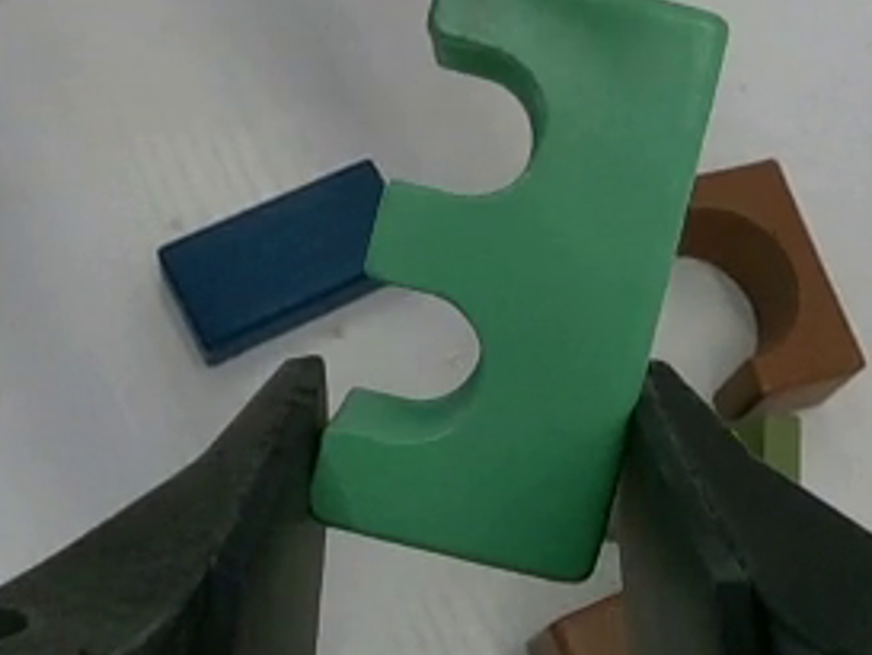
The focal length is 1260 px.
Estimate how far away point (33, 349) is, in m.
0.299
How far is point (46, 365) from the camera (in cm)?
29.8
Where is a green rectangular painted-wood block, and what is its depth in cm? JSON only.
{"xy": [490, 471], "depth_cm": 13.0}
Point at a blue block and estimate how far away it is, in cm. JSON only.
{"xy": [269, 266], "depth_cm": 30.4}
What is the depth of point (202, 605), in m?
0.078
